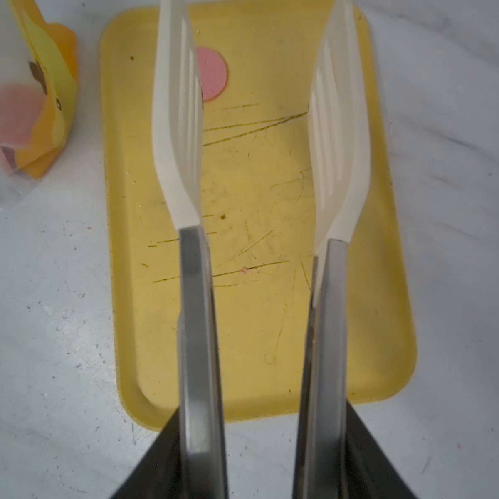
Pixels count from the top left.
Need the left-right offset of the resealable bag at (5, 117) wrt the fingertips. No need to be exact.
15 cm left
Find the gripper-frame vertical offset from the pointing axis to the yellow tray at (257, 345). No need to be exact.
7 cm down
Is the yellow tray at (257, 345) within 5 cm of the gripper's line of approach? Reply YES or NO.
NO
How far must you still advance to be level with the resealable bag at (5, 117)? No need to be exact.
~12 cm
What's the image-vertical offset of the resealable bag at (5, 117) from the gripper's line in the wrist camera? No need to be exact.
8 cm up
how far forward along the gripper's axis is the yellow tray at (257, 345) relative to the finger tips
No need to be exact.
~10 cm
